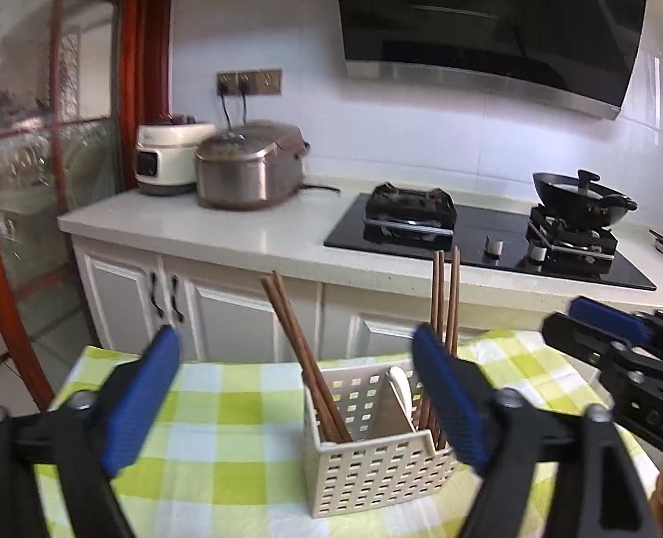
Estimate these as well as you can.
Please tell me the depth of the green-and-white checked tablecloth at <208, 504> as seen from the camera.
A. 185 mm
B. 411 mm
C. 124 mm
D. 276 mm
D

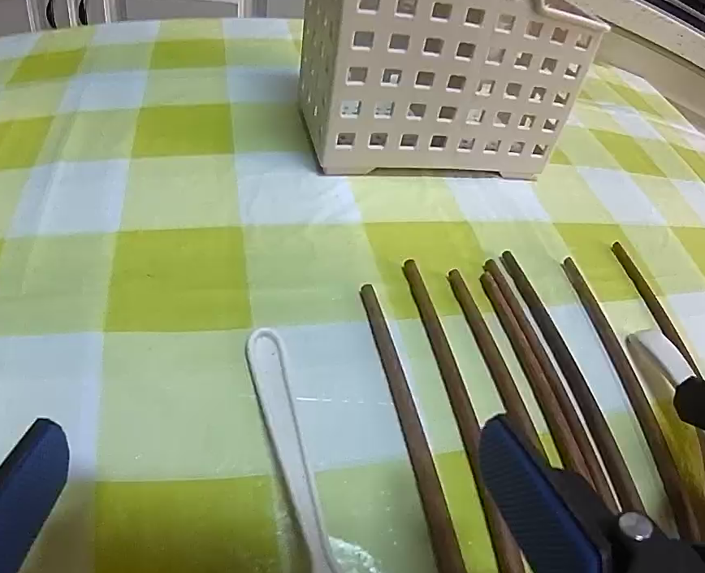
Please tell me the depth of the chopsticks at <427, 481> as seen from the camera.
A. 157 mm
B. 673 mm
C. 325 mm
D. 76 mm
A

